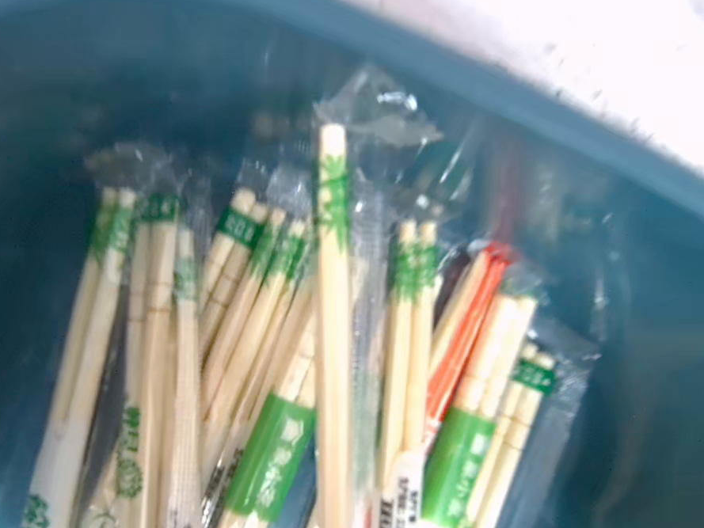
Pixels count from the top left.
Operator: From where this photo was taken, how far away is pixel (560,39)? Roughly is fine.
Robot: approx. 15 centimetres
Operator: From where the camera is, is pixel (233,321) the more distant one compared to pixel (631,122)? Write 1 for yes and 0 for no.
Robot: 0
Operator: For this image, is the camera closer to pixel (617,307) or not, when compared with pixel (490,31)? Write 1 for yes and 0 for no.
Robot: 1
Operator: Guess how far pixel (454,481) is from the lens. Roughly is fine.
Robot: approx. 13 centimetres
